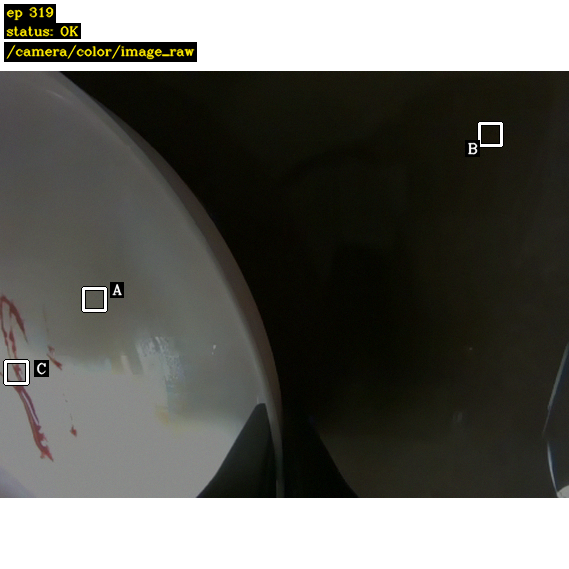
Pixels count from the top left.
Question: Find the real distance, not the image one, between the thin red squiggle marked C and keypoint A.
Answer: 0.049 m.

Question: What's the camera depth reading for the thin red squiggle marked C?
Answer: 0.132 m.

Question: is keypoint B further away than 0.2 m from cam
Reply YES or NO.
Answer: NO.

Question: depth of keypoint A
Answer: 0.115 m.

